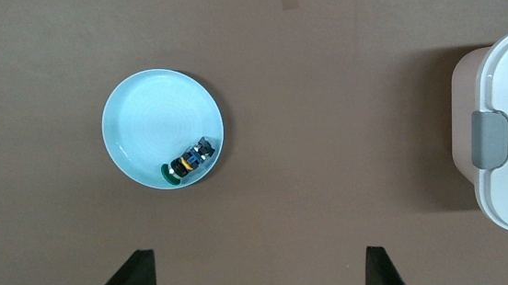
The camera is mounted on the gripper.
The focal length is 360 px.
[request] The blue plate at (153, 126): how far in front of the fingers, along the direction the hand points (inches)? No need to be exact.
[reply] 15in
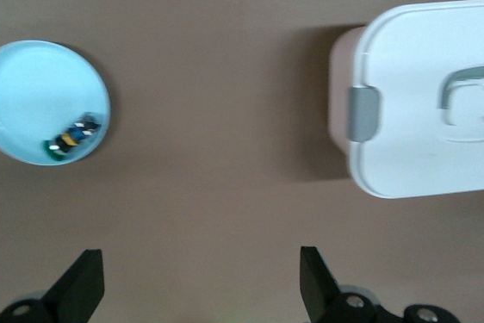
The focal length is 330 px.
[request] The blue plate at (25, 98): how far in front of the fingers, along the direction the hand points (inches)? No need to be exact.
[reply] 13in
